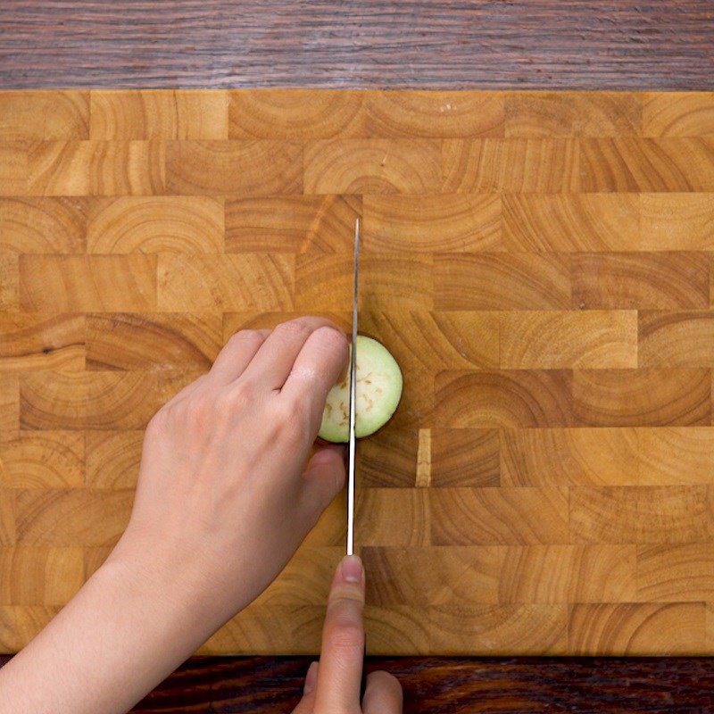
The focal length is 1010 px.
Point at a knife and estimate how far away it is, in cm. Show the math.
Location: (354, 421)
Edges: (354, 221), (361, 700)
Size in pixels = √((361 - 354)² + (700 - 221)²) = 479 px
Real size ≈ 23.2 cm
Depth = focal length · real size / size in pixels = 1010 · 23.2 / 479 = 48.9 cm
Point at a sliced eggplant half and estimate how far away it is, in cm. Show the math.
Location: (368, 394)
Edges: (336, 443), (388, 350)
Size in pixels = √((388 - 336)² + (443 - 350)²) = 107 px
Real size ≈ 5.3 cm
Depth = focal length · real size / size in pixels = 1010 · 5.3 / 107 = 50.0 cm
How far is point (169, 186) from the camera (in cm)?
52.2
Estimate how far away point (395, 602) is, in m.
0.523
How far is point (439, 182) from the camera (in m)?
0.521
